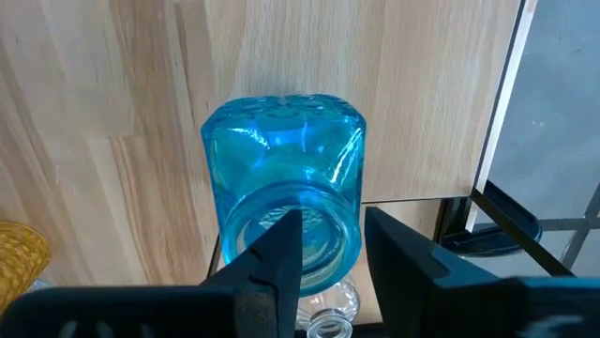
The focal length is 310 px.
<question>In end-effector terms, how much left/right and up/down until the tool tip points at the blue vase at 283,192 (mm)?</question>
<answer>19 millimeters to the left and 6 millimeters up</answer>
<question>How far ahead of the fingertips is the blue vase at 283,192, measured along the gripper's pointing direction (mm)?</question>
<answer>roughly 12 millimeters</answer>
